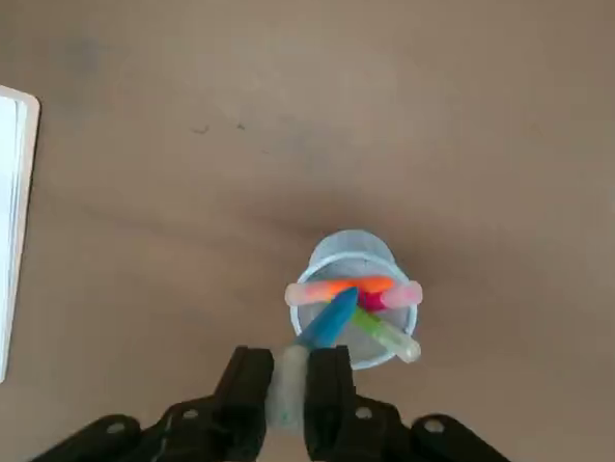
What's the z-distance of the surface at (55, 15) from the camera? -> That's 35.5 cm.
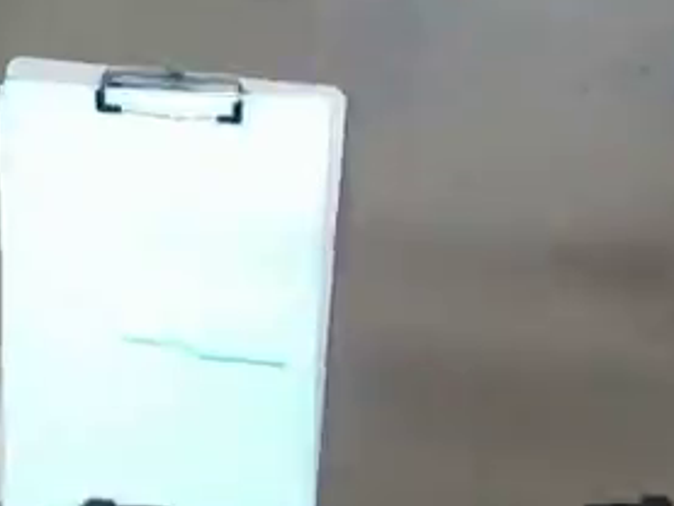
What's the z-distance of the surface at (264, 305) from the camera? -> That's 62.2 cm.
